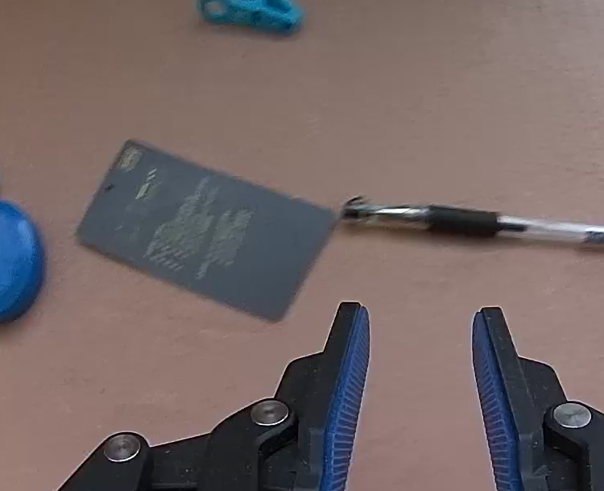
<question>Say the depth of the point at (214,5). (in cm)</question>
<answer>Roughly 22.8 cm.</answer>
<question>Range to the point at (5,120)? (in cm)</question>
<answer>Maybe 21.1 cm.</answer>
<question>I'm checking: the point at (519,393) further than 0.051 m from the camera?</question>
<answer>yes</answer>
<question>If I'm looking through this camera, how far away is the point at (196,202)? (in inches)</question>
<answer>7.9 in from the camera.</answer>
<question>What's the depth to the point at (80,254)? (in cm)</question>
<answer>Its depth is about 19.3 cm.</answer>
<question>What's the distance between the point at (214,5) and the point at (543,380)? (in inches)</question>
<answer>8.8 in</answer>
